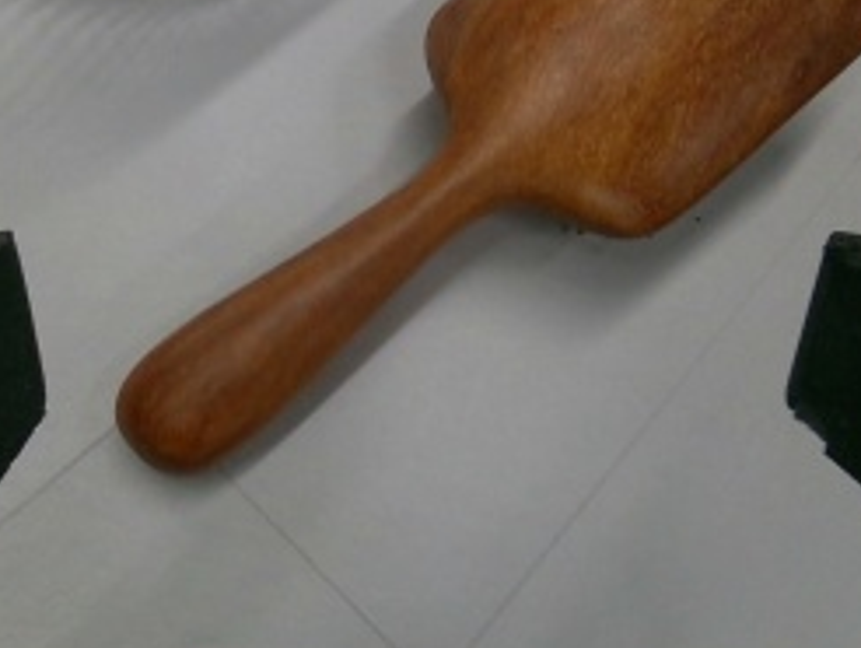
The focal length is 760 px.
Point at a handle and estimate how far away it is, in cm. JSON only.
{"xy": [236, 362], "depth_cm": 16.6}
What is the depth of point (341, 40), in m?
0.22
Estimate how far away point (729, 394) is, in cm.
20.5
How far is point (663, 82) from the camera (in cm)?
18.1
